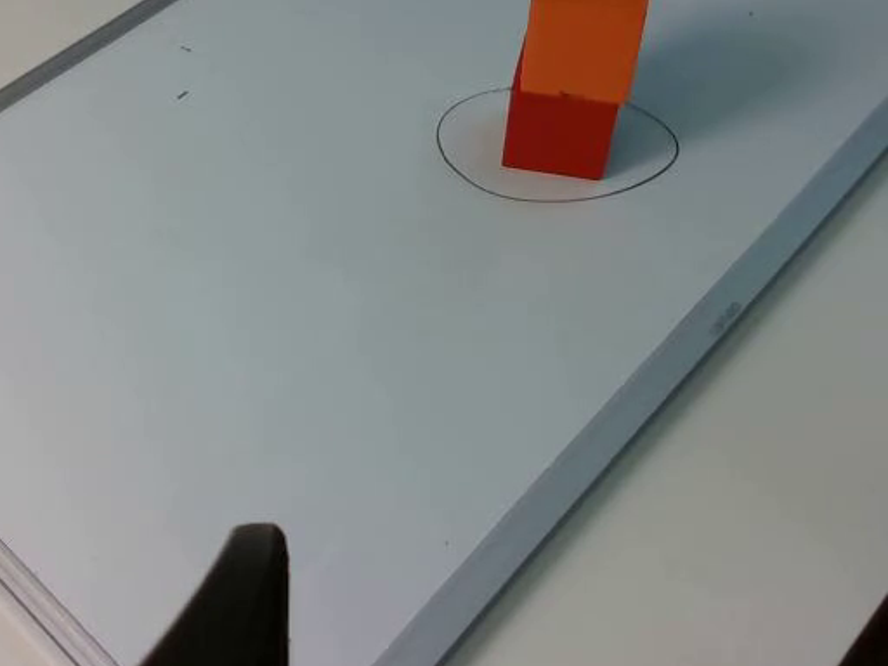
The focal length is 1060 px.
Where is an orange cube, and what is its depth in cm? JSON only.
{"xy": [592, 9], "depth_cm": 46.0}
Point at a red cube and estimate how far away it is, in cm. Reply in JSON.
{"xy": [559, 136], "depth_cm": 51.4}
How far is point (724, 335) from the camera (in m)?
0.47
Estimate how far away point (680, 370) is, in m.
0.46
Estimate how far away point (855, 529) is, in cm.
41.1
